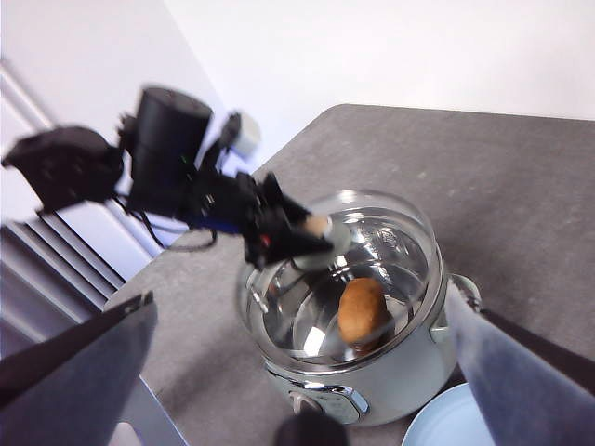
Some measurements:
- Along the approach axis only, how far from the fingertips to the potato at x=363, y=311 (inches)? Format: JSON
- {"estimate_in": 11.3}
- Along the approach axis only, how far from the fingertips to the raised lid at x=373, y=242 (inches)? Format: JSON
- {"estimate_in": 15.4}
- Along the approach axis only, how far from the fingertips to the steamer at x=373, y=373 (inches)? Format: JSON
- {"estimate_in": 8.2}
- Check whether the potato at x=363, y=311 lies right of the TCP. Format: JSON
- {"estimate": true}
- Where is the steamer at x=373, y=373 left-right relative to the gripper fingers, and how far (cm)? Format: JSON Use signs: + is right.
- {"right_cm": 6.6}
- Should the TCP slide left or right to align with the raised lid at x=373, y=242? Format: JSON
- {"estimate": "right"}
